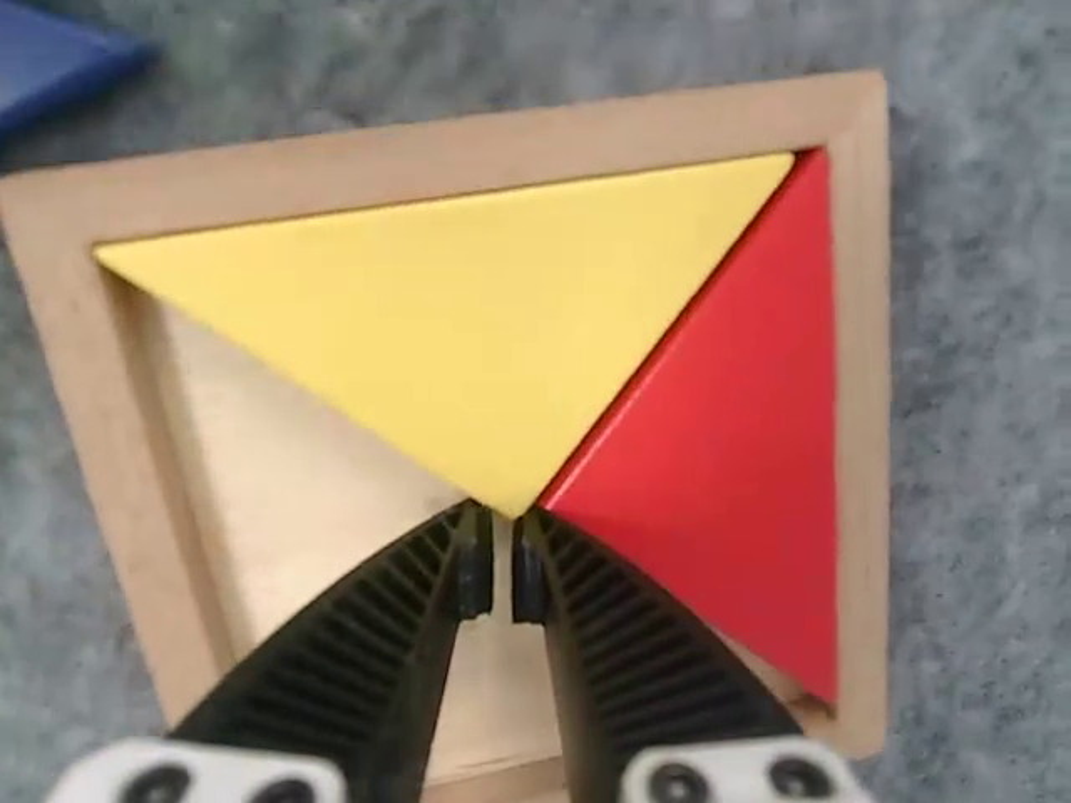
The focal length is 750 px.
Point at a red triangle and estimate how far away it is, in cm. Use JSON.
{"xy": [700, 475], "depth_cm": 12.5}
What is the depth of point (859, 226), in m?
0.118
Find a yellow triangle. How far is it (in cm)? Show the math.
Location: (474, 327)
Endpoints: (442, 200), (483, 500)
Span in the image = √((483 − 442)² + (500 − 200)²) = 303 px
Actual span ≈ 4.6 cm
Depth = focal length × actual span ÷ span in the image = 750 × 4.6 ÷ 303 = 11.4 cm
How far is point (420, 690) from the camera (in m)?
0.093
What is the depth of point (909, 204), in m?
0.124
